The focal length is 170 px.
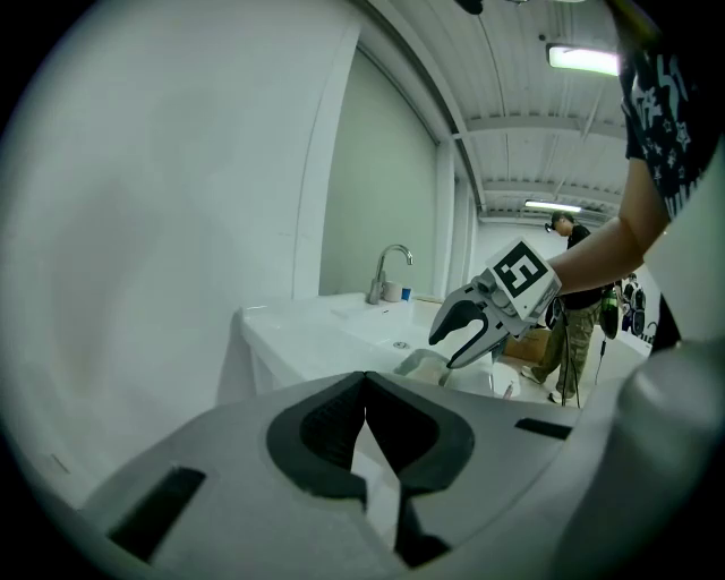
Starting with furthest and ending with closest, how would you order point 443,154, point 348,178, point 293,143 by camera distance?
1. point 443,154
2. point 348,178
3. point 293,143

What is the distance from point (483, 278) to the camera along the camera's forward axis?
0.696ft

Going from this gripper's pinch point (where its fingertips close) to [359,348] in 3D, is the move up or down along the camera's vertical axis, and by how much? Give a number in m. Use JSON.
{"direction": "down", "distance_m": 0.073}

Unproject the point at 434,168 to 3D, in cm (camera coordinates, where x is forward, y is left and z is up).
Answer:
(162.8, -81.3, 137.8)

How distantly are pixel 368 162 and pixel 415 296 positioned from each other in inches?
33.88

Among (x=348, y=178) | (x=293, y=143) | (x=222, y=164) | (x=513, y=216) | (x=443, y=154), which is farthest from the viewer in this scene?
(x=513, y=216)

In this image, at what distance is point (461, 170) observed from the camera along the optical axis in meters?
2.090

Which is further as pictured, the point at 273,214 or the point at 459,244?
the point at 459,244

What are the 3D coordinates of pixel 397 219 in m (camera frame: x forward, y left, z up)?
(1.151, -0.241, 0.496)

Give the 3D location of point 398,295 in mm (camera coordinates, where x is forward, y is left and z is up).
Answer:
(823, -172, -30)

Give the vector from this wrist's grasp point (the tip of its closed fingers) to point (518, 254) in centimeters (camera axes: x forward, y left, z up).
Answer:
(5.7, -18.5, 9.6)

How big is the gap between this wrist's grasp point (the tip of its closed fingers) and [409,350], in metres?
0.582

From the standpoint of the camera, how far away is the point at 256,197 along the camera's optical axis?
360mm

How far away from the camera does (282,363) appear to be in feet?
0.763

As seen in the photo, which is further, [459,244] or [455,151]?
[459,244]

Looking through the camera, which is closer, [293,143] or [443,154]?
[293,143]

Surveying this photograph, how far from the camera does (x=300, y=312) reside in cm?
47.1

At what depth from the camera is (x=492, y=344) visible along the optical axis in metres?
0.192

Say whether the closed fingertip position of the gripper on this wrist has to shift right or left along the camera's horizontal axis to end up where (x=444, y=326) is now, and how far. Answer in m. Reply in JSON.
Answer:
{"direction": "right", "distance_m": 0.125}

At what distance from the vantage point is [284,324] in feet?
1.277

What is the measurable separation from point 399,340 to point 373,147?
3.547ft

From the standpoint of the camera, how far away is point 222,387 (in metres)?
0.349

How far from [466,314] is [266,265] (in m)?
0.468

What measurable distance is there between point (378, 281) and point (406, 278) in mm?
726

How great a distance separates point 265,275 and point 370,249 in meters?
0.669

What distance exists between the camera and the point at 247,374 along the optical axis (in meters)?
0.403

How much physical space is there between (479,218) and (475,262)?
1112mm
